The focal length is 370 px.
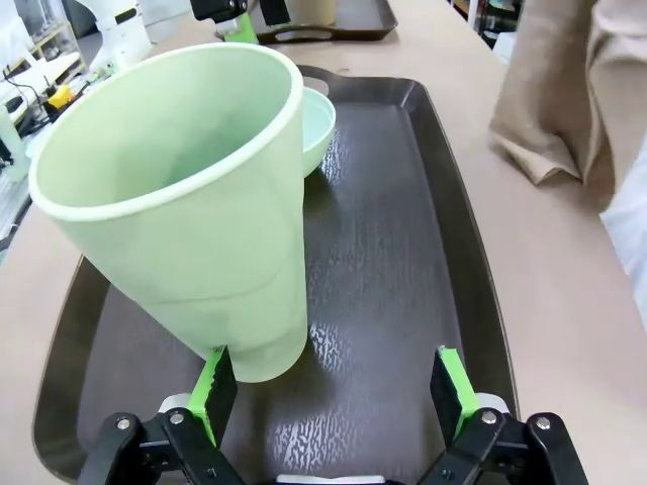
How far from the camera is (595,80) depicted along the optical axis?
0.195 metres

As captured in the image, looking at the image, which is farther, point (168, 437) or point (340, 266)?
point (340, 266)

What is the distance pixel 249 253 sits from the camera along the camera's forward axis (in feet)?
0.326

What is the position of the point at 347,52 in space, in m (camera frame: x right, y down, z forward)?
(0.027, -0.278, 0.459)

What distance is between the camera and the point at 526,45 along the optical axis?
0.236 m

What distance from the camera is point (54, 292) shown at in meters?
0.251

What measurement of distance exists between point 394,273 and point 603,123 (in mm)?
211

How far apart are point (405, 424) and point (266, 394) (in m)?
0.081

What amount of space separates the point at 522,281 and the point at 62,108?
95.9cm

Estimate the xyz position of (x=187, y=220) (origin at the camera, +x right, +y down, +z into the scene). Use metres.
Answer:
(-0.030, -0.007, 0.075)

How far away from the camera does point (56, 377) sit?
0.185 metres

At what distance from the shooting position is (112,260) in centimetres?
8.0

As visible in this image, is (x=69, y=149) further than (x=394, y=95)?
No

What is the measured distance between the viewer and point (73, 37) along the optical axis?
2.426 m

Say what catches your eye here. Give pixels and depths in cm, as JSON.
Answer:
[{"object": "mint cup", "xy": [182, 201], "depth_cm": 7.0}, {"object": "tan mat", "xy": [545, 90], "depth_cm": 25.6}]

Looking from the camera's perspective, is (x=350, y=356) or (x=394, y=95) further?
(x=394, y=95)

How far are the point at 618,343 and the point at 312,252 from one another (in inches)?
9.30

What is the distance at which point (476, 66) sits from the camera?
43.0 centimetres
